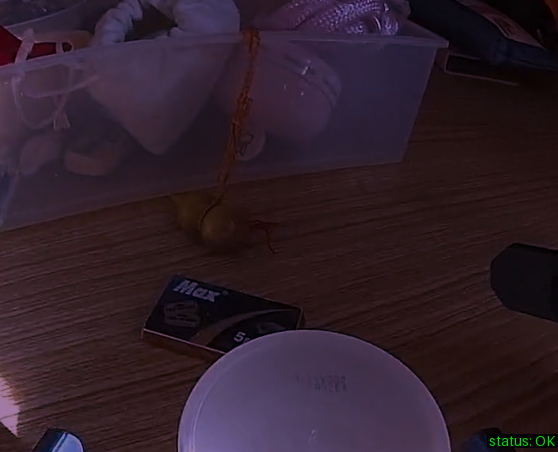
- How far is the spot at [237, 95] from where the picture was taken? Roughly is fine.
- 8 in
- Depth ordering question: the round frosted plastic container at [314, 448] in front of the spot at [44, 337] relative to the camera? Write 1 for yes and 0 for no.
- 1
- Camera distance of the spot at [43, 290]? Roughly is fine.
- 7 in
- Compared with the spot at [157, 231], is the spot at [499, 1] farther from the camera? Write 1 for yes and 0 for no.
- 1
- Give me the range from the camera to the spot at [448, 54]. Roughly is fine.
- 15 in
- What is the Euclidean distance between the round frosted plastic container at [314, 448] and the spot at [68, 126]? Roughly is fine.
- 6 in
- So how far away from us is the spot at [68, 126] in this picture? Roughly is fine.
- 7 in
